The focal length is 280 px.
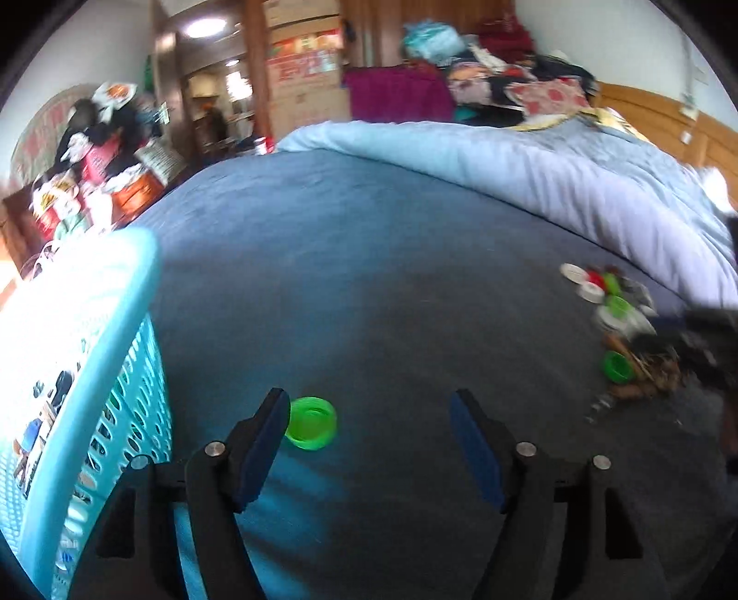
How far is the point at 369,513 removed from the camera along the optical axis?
0.368ft

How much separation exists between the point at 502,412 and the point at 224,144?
13.976 feet

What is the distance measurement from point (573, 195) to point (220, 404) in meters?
0.500

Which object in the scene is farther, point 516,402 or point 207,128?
point 207,128

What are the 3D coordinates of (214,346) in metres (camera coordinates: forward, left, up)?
(0.197, 0.122, -0.024)

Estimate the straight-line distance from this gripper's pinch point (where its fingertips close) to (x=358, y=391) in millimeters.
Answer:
41

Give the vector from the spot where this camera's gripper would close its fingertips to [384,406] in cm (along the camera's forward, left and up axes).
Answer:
(3.0, -0.9, -1.9)

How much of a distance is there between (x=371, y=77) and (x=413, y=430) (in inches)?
62.08

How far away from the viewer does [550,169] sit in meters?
0.335

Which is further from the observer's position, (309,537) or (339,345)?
(339,345)

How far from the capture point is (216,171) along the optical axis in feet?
2.555

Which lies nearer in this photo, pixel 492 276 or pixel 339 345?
pixel 339 345

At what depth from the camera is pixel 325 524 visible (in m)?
0.107

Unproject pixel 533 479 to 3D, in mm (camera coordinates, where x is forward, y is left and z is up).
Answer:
(53, -41, -41)

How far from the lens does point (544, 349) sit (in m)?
0.187

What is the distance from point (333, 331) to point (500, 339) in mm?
128

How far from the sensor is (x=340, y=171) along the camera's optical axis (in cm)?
57.4

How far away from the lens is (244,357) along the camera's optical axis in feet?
0.623

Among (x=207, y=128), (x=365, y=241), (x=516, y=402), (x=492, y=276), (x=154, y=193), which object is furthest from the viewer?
(x=207, y=128)

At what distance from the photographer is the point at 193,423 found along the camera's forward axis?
14.5cm

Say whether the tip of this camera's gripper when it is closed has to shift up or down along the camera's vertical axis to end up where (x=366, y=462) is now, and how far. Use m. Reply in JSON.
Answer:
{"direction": "down", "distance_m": 0.042}

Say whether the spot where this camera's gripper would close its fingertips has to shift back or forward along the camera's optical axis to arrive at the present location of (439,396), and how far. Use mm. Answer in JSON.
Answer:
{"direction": "forward", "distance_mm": 34}

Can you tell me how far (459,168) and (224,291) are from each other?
17.45 inches

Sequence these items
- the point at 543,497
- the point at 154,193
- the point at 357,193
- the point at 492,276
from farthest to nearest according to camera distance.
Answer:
the point at 154,193
the point at 357,193
the point at 492,276
the point at 543,497

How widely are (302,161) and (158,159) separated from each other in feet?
4.215

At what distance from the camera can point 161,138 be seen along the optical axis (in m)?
1.209

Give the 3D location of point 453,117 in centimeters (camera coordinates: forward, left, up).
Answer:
(122.3, -46.3, 108.8)
